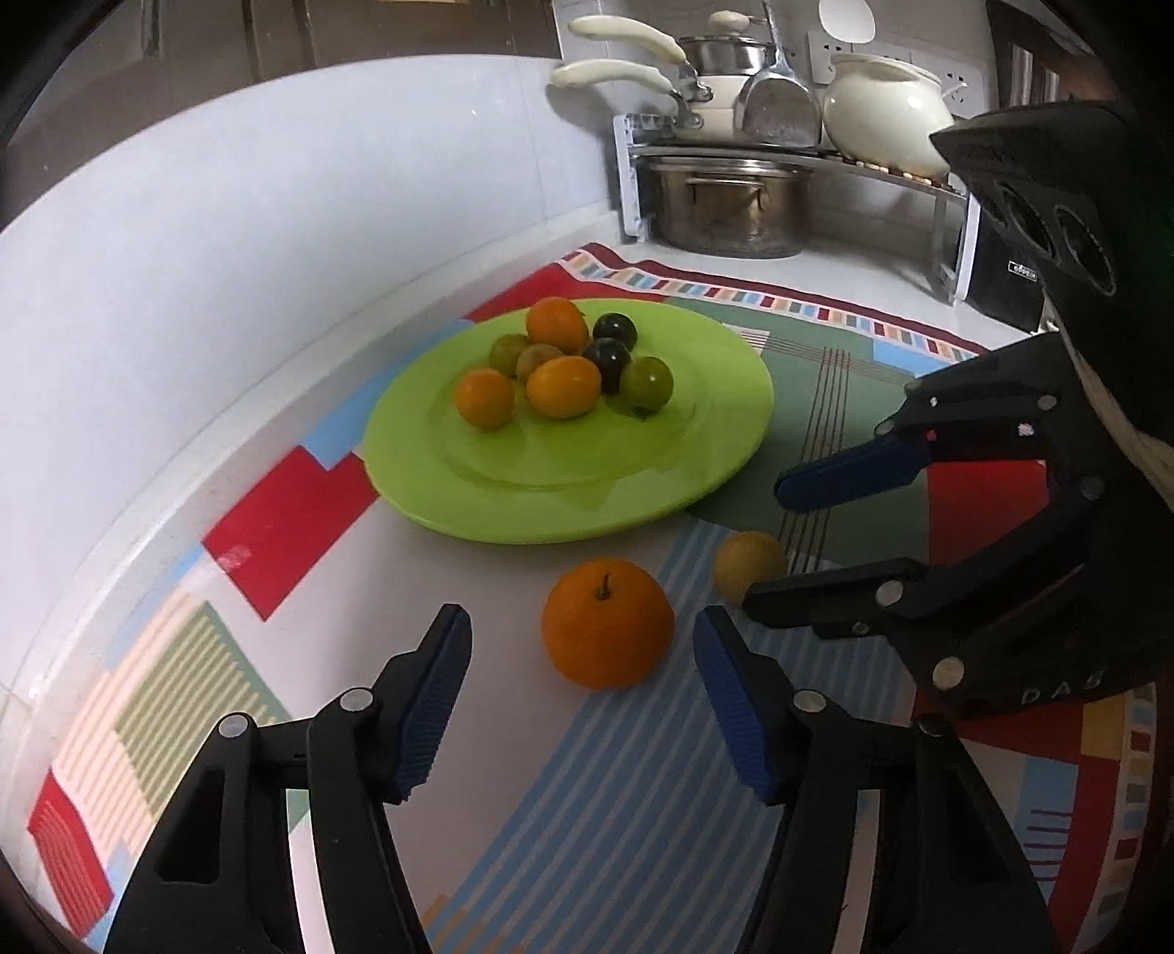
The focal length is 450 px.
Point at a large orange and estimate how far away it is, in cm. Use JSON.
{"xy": [607, 633], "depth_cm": 11.8}
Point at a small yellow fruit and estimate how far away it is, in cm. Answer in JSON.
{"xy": [749, 566], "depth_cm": 13.8}
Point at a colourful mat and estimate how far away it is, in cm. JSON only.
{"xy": [588, 771], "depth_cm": 11.7}
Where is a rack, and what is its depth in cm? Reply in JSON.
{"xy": [800, 158], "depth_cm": 31.0}
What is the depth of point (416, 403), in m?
0.24
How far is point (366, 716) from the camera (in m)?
0.07
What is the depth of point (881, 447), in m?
0.12
